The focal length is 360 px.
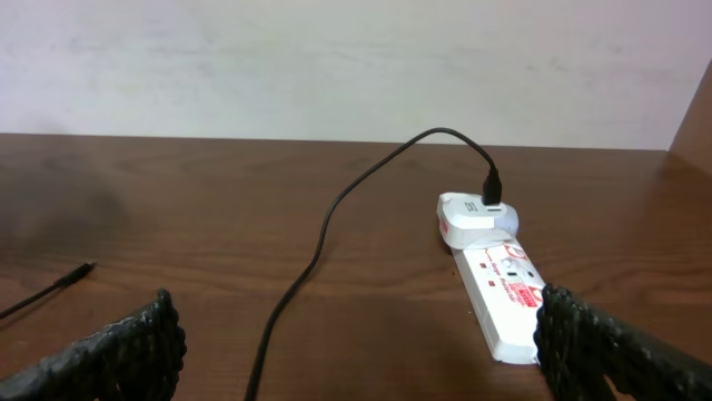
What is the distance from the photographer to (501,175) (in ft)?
1.705

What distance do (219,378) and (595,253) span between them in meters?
0.377

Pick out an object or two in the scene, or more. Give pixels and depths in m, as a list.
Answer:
- white plug [473,217]: 0.328 m

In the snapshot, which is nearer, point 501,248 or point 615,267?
point 501,248

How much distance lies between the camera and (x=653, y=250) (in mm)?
382

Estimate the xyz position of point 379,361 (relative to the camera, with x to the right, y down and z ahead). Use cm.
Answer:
(2.0, 12.0, 26.5)

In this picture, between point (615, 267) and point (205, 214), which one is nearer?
point (615, 267)

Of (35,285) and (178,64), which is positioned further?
(178,64)

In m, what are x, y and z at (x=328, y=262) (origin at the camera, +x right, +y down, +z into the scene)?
(-0.023, 0.062, 0.356)

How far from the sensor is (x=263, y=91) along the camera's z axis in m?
0.575

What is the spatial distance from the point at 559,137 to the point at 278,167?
477 millimetres

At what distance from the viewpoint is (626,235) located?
404mm

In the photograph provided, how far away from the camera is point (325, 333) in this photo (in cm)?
28.5

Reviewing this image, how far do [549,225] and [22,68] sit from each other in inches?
30.86

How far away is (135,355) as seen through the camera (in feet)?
0.245

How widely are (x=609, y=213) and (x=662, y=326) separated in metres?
0.179

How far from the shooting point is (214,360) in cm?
26.4

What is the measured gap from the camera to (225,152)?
1.877ft
